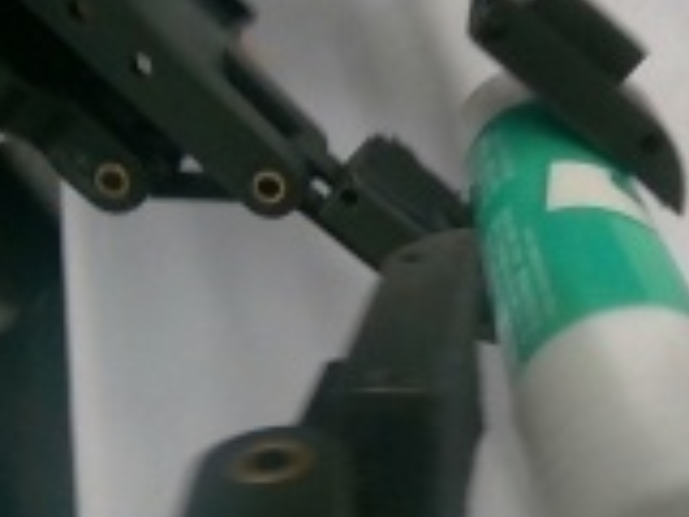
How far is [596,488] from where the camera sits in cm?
7.4

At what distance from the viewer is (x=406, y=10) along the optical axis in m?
0.251

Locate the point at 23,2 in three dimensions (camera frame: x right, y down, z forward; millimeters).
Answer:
(-44, -36, 144)

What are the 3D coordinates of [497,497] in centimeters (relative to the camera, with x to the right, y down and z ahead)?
(3.0, 4.7, 18.1)

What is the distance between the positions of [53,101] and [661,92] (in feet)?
0.422

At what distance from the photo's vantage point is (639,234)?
9.8cm

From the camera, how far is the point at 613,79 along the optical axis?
0.135 meters

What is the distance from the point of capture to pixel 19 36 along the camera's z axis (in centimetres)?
14.5

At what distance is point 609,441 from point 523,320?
0.019 meters

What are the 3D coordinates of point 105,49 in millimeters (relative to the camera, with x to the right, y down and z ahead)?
(-32, -29, 138)

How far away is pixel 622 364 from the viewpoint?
0.263 feet

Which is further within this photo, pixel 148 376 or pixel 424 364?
pixel 148 376

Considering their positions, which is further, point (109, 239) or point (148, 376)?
point (109, 239)

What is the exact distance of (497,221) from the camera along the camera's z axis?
116mm

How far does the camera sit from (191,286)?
241 mm

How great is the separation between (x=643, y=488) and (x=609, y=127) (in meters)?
0.074

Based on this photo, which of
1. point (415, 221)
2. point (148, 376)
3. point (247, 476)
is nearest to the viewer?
point (247, 476)

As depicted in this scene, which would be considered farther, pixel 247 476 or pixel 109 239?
pixel 109 239

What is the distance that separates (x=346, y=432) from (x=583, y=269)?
3.3 cm

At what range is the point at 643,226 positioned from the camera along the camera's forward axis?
10.3 centimetres

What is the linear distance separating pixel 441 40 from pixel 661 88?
0.201 feet

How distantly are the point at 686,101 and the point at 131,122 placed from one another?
0.394 feet

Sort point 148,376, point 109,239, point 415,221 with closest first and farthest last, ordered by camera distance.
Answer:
point 415,221 → point 148,376 → point 109,239
